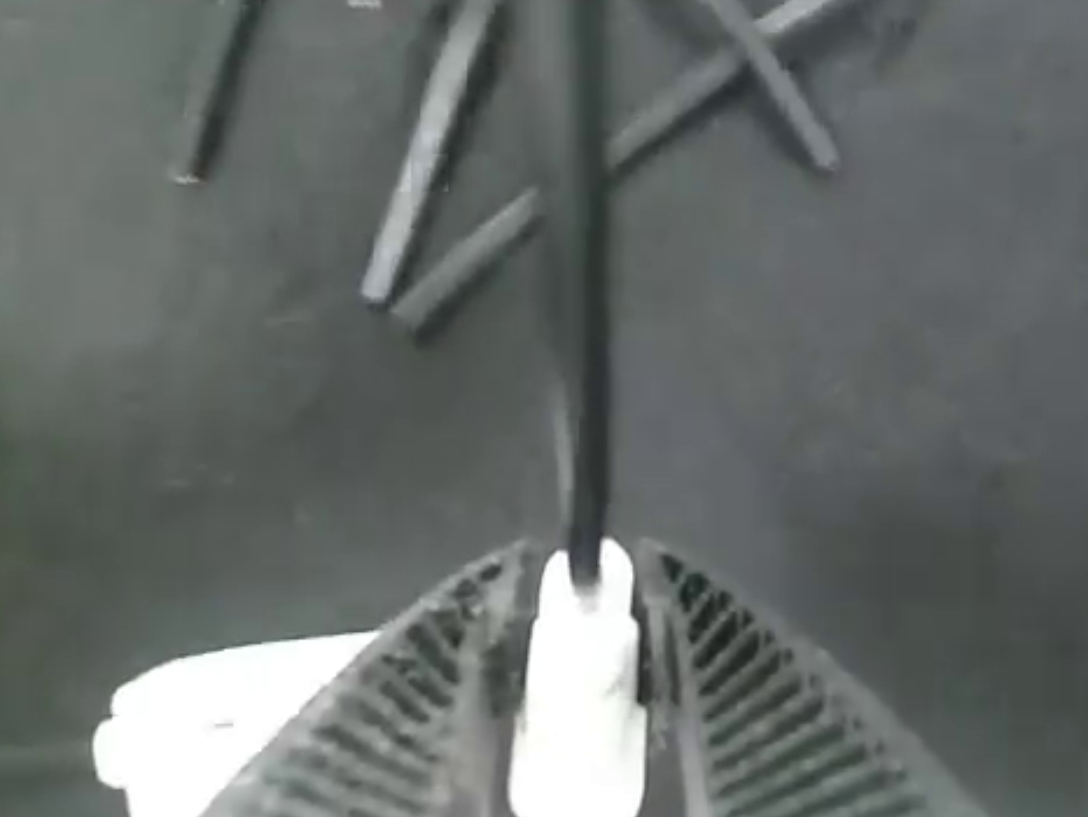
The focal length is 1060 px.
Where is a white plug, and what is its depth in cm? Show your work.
Pixel: (575, 699)
Opposite edges: (527, 686), (637, 692)
Size in pixels = √((637 − 527)² + (692 − 686)²) = 110 px
Real size ≈ 1.3 cm
Distance = focal length × real size / size in pixels = 1060 × 1.3 / 110 = 12.5 cm
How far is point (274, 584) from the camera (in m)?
0.191
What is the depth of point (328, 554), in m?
0.191
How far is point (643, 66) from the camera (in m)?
0.184
